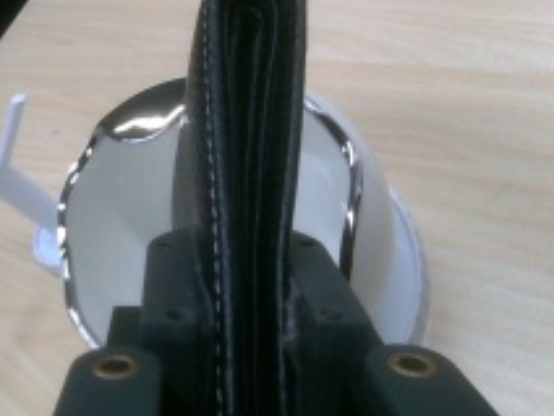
How do point (152, 412) and point (346, 40) compare, which is closer to the camera? Point (152, 412)
How far away from the viewer does point (416, 320) sit? Answer in inches. 10.0 in
What depth does the camera see point (139, 372) at? Answer in inches. 2.6 in
What's the extra depth of point (466, 239) beyond point (220, 79)? Answer in inches. 7.1 in
Please compute the straight-line distance between point (220, 79) and point (152, 412). Answer in inches. 2.2 in
